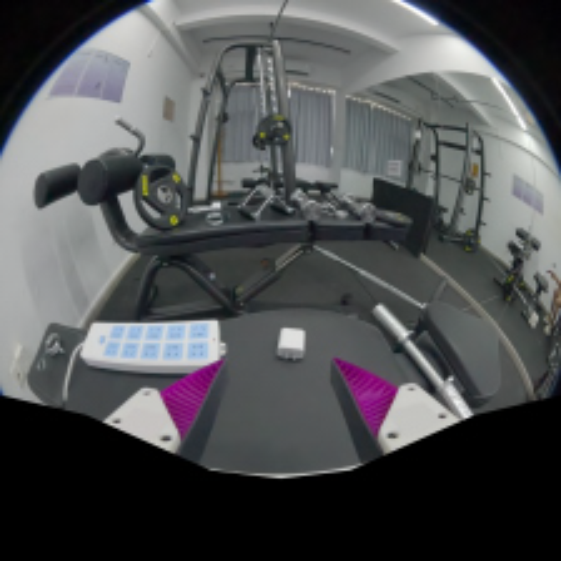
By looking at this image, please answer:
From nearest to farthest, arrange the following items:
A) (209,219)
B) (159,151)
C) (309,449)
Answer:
1. (309,449)
2. (209,219)
3. (159,151)

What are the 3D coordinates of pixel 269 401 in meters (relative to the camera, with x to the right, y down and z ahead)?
(-0.017, 0.179, 0.286)

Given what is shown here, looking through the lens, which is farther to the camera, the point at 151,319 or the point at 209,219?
the point at 151,319

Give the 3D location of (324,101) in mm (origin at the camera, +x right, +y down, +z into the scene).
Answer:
(903, -3702, 3325)

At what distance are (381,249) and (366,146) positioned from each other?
3301 millimetres

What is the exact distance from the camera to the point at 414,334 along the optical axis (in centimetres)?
45.4

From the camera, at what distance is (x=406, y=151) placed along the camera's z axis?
4086 mm

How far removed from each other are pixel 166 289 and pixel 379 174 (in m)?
5.026

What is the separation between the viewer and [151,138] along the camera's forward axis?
1638 millimetres

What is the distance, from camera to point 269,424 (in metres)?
0.255

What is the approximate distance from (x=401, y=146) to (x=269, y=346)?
5.804 m

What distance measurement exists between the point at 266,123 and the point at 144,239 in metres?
1.623

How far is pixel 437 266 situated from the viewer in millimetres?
1858

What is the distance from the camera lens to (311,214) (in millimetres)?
791

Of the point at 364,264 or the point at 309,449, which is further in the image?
the point at 364,264

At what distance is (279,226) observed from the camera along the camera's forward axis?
0.749 metres

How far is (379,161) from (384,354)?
5245mm

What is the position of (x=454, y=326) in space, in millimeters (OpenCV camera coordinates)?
(461, 125, 431)

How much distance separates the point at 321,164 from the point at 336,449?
4.811 metres

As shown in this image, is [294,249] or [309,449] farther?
[294,249]

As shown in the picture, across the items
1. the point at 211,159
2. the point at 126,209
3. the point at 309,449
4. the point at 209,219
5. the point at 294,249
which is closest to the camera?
the point at 309,449

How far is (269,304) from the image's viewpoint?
1.325 meters

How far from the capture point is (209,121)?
307.0 cm
